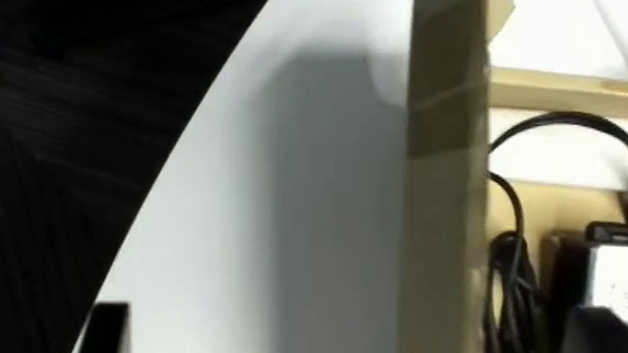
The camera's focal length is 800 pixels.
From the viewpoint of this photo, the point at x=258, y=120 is 43.4 centimeters away.
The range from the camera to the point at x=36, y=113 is 112.9 centimeters.
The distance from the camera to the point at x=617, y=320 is 15.4 centimeters.
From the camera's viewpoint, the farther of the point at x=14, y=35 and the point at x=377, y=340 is the point at x=14, y=35.
